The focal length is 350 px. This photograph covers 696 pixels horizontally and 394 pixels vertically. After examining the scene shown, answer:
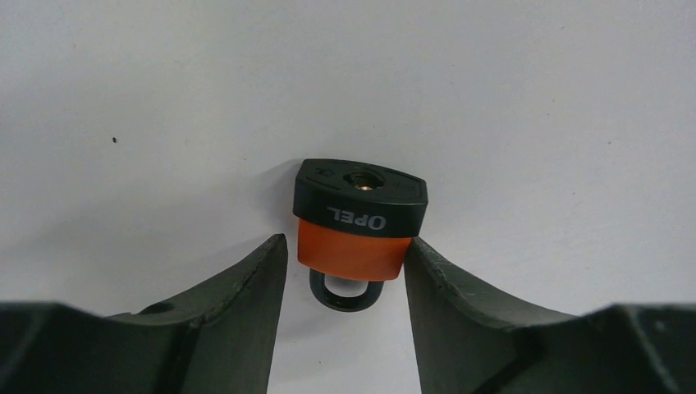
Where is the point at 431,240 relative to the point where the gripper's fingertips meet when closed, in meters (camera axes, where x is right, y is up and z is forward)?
(0.037, -0.001, 0.002)

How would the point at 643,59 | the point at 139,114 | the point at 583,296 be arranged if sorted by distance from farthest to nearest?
the point at 583,296, the point at 139,114, the point at 643,59

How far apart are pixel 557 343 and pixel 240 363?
69 mm

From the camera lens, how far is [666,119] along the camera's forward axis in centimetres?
11.9

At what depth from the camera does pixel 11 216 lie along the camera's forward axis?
0.534ft

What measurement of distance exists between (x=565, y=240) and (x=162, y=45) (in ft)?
0.561

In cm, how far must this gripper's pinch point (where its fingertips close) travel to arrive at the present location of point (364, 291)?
2.6

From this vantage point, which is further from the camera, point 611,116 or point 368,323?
point 368,323

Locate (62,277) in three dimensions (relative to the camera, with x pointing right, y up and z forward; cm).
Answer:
(-15.0, -4.2, 18.2)

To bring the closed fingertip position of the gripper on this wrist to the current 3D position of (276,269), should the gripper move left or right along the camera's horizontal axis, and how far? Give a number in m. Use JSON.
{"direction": "left", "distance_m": 0.024}

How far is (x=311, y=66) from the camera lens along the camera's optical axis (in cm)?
11.9

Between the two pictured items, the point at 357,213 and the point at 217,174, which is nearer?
the point at 357,213

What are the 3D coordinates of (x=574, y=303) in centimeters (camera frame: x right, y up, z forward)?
(10.5, -4.9, 16.4)

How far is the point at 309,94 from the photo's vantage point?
124mm

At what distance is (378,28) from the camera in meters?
0.111

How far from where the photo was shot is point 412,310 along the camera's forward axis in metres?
0.126

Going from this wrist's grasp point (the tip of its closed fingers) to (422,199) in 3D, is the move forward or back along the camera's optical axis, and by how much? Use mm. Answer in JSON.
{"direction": "back", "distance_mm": 26}

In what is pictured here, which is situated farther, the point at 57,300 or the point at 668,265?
the point at 57,300

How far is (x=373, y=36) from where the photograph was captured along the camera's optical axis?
113 millimetres

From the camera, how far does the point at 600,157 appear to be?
0.127 m

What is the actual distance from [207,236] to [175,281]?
38 mm

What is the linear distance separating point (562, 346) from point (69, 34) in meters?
0.162

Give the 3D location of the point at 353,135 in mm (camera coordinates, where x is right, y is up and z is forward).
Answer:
(1, 23, 130)

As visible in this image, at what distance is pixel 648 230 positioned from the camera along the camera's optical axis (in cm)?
14.1

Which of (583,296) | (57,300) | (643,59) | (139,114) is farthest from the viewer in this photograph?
(57,300)

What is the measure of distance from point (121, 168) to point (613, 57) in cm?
18.4
